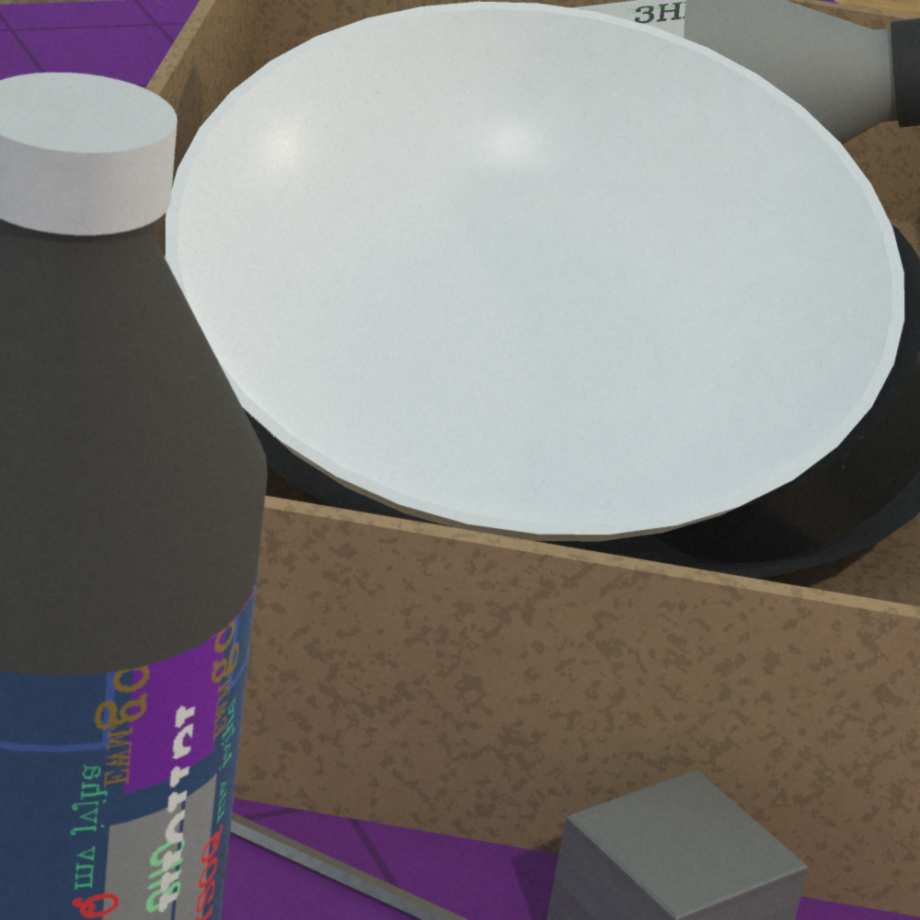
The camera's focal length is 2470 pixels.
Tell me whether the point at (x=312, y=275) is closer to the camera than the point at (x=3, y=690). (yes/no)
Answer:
No
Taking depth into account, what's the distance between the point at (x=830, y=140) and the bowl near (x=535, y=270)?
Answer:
Roughly 0.082 m
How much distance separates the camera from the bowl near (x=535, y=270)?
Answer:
Roughly 0.642 m
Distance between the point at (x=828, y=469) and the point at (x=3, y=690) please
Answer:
Roughly 0.266 m
